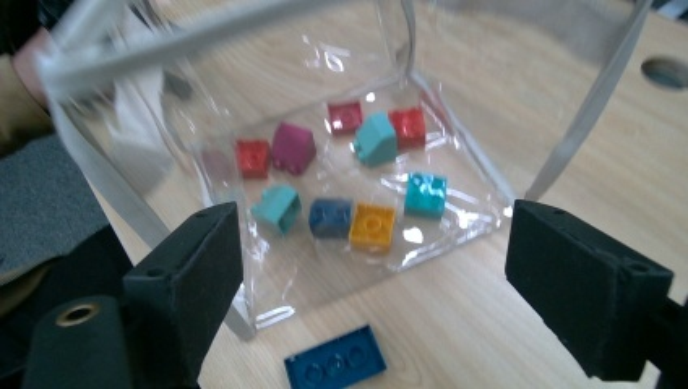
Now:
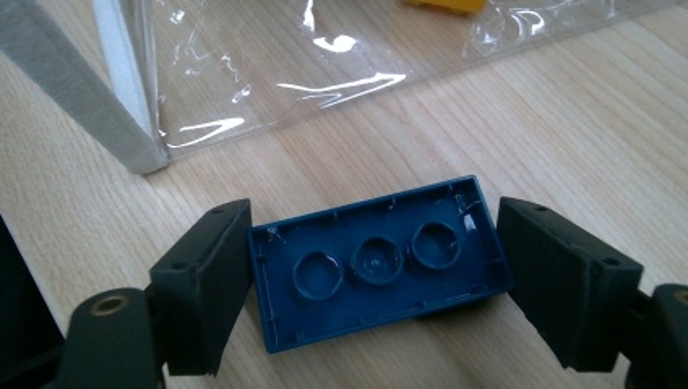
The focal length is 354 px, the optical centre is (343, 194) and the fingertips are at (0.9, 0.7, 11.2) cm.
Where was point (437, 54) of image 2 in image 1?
[370, 271]
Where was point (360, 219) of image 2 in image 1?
[327, 348]
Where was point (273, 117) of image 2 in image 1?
[299, 307]
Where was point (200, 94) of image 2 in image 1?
[266, 298]
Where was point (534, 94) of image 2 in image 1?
[415, 290]
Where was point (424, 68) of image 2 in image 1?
[364, 279]
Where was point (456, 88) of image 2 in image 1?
[379, 288]
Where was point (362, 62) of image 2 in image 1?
[336, 278]
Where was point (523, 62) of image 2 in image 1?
[410, 274]
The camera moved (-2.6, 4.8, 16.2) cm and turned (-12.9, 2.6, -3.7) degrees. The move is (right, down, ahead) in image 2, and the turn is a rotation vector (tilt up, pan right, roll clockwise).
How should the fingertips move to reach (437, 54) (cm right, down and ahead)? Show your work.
Match in image 1: (370, 271)
Lens distortion: small
With the camera's turn undone = (370, 271) rotated by (12.9, -2.6, 3.7) degrees = (351, 191)
Disparity in y = 191 - 54 = 137 px
Pixels from centre = 191 - 194 = -3 px
Depth = (focal length * move down - pixels from centre * move ahead) / disparity = (354 * 4.8 - (-3) * 16.2) / 137 = (1699.2 - (-48.6)) / 137 = 1747.8 / 137 = 12.8 cm
Right of the camera = (x - centre x) * depth / focal length = (437 - 343) * 12.8 / 354 = 3.4 cm
Down from the camera = (y - centre y) * depth / focal length = (54 - 194) * 12.8 / 354 = -5.1 cm
From the fingertips = (right, down, depth) - fingertips = (3.4, -5.1, 12.8) - (0.9, 0.7, 11.2) = (2.5, -5.8, 1.6) cm
Between the fingers? no
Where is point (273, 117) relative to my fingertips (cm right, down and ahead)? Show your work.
Match in image 1: (299, 307)
Lens distortion: small
With the camera's turn undone = (299, 307) rotated by (12.9, -2.6, 3.7) degrees = (280, 221)
Disparity in y = 221 - 117 = 104 px
Pixels from centre = 221 - 194 = 27 px
Depth = (focal length * move down - pixels from centre * move ahead) / disparity = (354 * 4.8 - 27 * 16.2) / 104 = (1699.2 - 437.4) / 104 = 1261.8 / 104 = 12.1 cm
Right of the camera = (x - centre x) * depth / focal length = (273 - 343) * 12.1 / 354 = -2.4 cm
Down from the camera = (y - centre y) * depth / focal length = (117 - 194) * 12.1 / 354 = -2.6 cm
From the fingertips = (right, down, depth) - fingertips = (-2.4, -2.6, 12.1) - (0.9, 0.7, 11.2) = (-3.3, -3.3, 0.9) cm
Between the fingers? no
